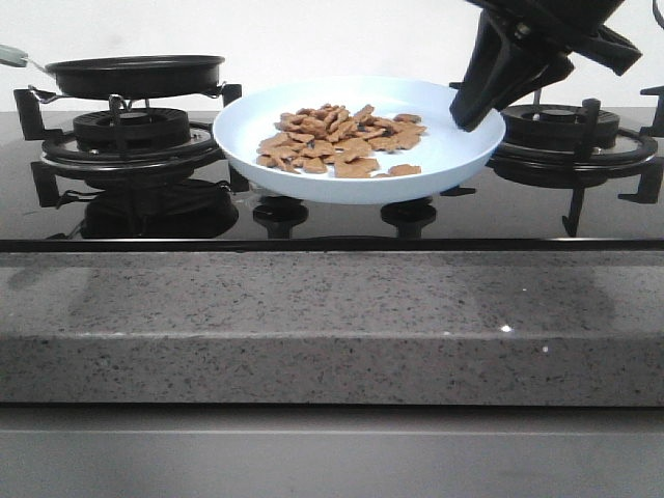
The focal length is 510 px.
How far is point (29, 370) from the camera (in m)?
0.243
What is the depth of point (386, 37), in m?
0.747
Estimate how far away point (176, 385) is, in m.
0.246
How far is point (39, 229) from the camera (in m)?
0.871
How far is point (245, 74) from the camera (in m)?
0.771
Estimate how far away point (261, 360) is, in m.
0.239
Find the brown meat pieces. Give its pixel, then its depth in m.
(339, 140), 0.328 m
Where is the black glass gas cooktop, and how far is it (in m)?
(106, 177), 0.453 m
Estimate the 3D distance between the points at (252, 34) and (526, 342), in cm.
66.3
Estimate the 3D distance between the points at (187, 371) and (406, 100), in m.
0.267
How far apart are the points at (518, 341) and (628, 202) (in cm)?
72.4
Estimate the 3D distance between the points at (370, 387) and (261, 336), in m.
0.058
